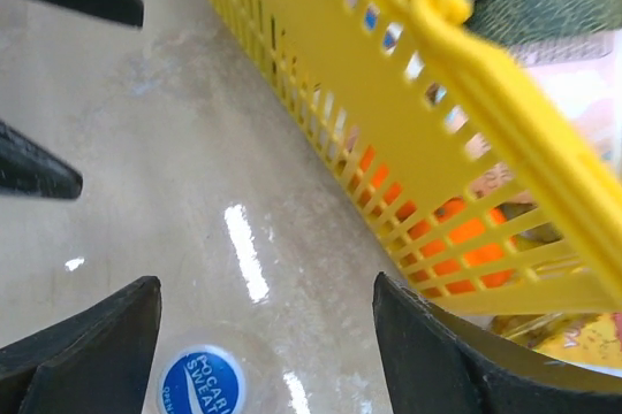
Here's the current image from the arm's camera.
tool tip to the yellow basket at (297, 6) ... 20.1 centimeters
lateral gap to the blue cap at (203, 385) ... 2.0 centimeters to the left
distance from camera to the blue cap at (203, 385) ... 14.4 centimeters
